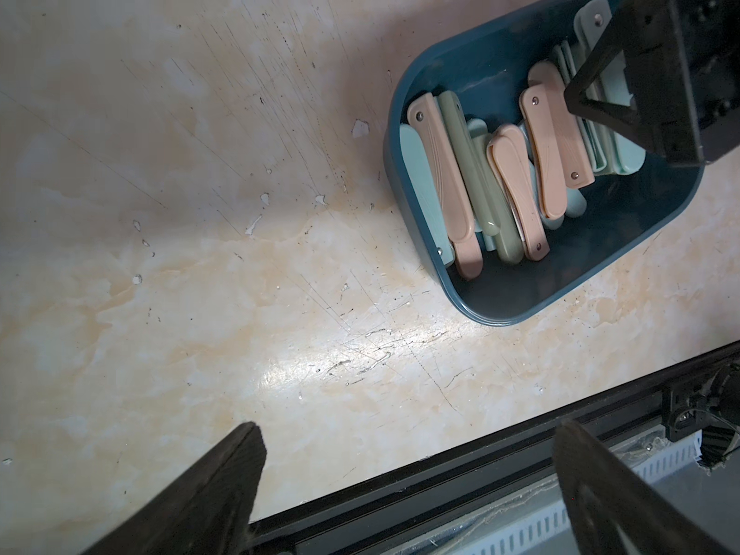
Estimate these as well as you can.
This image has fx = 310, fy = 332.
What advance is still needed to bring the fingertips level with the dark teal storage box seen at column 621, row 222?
179 mm
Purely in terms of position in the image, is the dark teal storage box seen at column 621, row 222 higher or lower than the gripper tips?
higher
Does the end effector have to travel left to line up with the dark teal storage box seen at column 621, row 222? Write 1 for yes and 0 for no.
0
